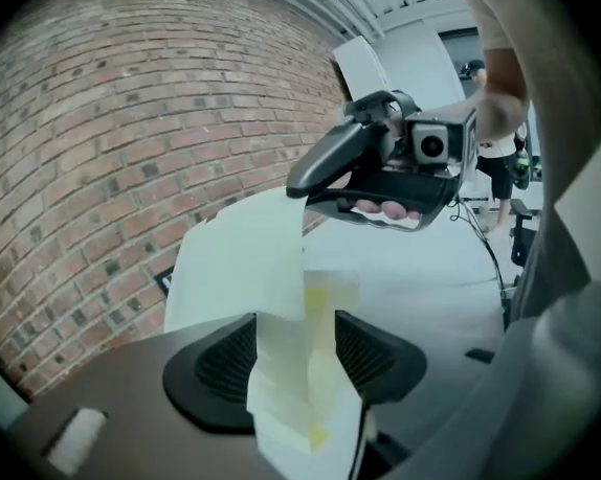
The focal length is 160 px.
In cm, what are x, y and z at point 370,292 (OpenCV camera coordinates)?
(14.1, 10.6, 30.1)

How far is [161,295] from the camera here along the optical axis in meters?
0.331

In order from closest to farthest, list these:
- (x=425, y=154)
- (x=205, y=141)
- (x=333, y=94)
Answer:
(x=425, y=154) → (x=205, y=141) → (x=333, y=94)

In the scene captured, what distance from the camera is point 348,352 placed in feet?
0.220

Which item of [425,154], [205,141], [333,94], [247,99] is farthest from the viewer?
[333,94]

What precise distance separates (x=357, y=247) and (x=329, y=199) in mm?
372

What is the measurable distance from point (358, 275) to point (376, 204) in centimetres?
26.3

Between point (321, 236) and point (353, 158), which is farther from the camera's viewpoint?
point (321, 236)

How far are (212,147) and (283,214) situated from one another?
46.1 centimetres

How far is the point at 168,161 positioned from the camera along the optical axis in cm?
32.0

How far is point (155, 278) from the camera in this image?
31.2 cm

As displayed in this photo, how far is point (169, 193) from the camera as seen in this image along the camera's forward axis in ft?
1.100

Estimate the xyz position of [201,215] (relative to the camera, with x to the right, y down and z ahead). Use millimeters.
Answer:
(-283, -69, 404)

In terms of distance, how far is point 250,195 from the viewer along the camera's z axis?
20.22 inches

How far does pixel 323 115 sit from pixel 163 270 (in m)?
1.049

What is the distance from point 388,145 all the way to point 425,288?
26.7 centimetres

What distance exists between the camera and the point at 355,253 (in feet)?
1.456

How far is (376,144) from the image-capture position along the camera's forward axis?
0.127 m

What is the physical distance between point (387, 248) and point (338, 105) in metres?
1.096

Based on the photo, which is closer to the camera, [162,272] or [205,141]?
[162,272]

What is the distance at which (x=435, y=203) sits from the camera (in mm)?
110

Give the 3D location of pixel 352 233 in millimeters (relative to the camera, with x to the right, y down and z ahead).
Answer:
(189, -23, 565)

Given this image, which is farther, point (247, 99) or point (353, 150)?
point (247, 99)
